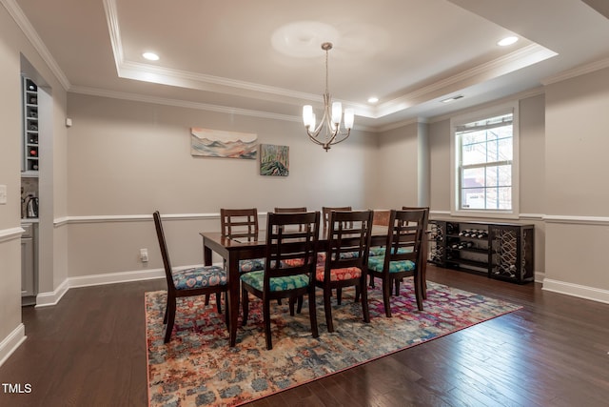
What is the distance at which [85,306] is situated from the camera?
3078 millimetres

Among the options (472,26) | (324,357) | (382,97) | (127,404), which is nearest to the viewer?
(127,404)

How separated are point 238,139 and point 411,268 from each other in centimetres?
310

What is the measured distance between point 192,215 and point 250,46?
2395 millimetres

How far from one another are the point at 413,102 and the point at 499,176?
5.37ft

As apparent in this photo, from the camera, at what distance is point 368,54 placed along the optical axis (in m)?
3.34

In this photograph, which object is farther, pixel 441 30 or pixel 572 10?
pixel 441 30

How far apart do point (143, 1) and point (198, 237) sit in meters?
2.91

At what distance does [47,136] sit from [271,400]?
3.31 metres

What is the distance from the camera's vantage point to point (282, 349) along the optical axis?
7.16ft

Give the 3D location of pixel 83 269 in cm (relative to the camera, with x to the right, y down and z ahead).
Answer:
(-271, 80, 381)

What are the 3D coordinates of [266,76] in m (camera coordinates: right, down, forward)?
(-0.47, -1.59, 3.91)

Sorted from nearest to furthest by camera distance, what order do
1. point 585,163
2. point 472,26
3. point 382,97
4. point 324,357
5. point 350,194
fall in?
1. point 324,357
2. point 472,26
3. point 585,163
4. point 382,97
5. point 350,194

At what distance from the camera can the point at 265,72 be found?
379 cm

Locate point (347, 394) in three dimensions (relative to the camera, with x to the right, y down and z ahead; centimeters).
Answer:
(24, 104, 170)

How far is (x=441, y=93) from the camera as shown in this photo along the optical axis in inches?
165

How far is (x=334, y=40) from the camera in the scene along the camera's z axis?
3.01 meters

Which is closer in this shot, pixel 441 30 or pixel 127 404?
pixel 127 404

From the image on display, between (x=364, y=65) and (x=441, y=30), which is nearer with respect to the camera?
(x=441, y=30)

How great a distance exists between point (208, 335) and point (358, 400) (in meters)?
1.27

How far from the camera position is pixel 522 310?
2.97m

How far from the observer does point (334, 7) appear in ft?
8.24

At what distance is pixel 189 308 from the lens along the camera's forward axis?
3.02 meters
